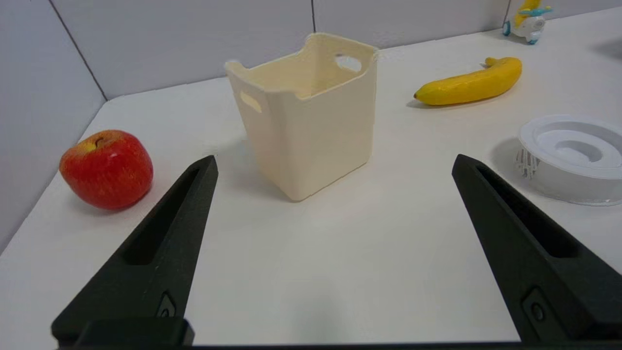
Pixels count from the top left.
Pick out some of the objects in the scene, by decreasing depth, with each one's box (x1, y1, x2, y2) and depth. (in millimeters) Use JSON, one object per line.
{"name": "small toy vehicle", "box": [502, 0, 553, 45], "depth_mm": 567}
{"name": "yellow banana", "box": [414, 57, 522, 105], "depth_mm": 417}
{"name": "white round plastic container", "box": [515, 115, 622, 206], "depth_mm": 301}
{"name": "red apple", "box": [59, 130, 153, 210], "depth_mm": 300}
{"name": "beige plastic bin", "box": [225, 33, 377, 200], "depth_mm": 261}

